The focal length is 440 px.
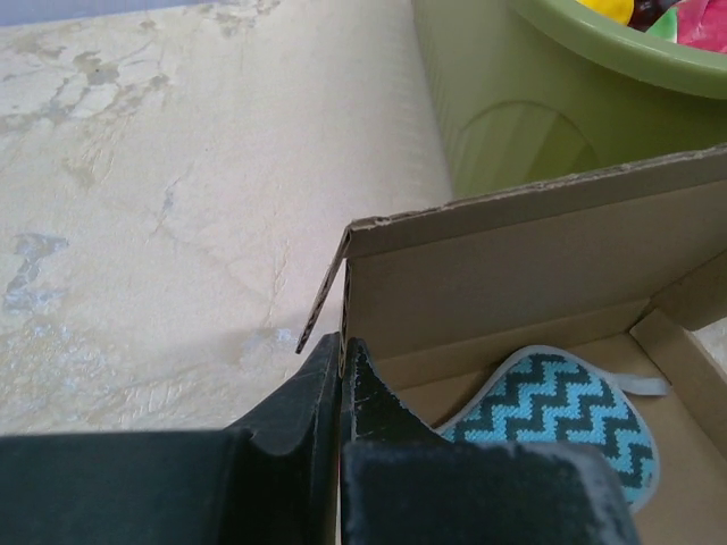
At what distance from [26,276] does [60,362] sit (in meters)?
0.065

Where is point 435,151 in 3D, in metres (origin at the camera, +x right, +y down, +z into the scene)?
(0.051, -0.098, 0.346)

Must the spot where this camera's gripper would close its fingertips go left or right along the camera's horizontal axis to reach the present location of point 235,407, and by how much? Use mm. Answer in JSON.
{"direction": "left", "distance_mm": 65}

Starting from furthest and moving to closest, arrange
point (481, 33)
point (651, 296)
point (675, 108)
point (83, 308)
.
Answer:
1. point (83, 308)
2. point (651, 296)
3. point (481, 33)
4. point (675, 108)

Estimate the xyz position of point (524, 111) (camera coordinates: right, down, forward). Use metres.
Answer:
(0.069, -0.074, 0.199)

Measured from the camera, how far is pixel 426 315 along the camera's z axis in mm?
179

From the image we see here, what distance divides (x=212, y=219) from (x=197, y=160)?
0.056 metres

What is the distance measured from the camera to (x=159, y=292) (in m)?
0.269

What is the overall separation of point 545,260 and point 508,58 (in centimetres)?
9.5

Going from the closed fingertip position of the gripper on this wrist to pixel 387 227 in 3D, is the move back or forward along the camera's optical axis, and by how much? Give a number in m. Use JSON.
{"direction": "back", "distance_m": 0.032}

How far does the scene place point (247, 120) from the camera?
346 millimetres

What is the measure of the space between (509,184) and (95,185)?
27.4 centimetres

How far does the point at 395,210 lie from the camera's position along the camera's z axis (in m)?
0.314

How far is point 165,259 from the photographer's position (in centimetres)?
28.0

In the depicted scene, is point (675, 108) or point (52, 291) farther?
point (52, 291)

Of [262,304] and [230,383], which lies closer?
[230,383]

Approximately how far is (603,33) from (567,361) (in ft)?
0.525

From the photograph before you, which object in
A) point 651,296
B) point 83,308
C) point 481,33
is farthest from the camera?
point 83,308

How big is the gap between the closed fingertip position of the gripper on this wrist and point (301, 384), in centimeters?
4.7

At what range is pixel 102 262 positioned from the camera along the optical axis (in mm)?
276

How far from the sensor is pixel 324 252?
292mm

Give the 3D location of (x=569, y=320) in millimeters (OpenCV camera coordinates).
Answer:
(107, 24, 237)

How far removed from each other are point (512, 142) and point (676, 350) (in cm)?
14.6

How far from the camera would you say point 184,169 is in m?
0.317

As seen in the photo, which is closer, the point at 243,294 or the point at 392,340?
the point at 392,340

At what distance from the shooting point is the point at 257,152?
0.331 m

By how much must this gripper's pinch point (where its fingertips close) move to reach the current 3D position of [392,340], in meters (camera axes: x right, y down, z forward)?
(0.018, 0.004, 0.049)
